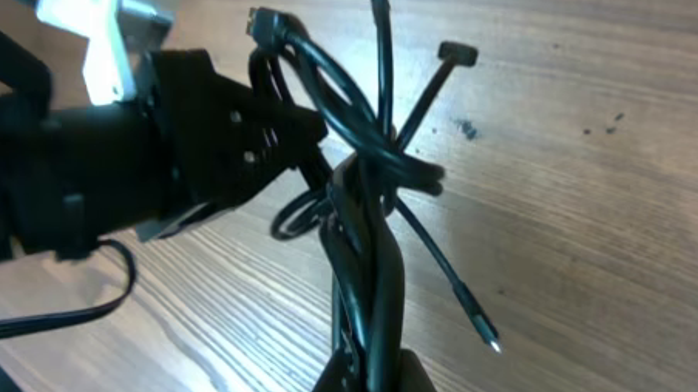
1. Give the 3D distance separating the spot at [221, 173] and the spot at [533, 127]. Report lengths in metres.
approx. 0.245 m
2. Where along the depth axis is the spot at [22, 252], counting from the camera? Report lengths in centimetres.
approx. 19.1 cm
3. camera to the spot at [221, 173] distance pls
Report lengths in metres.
approx. 0.213 m
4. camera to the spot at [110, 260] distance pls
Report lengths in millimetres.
approx. 581 mm
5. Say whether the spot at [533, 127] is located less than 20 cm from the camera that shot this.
no
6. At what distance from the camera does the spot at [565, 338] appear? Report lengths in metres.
approx. 0.330 m
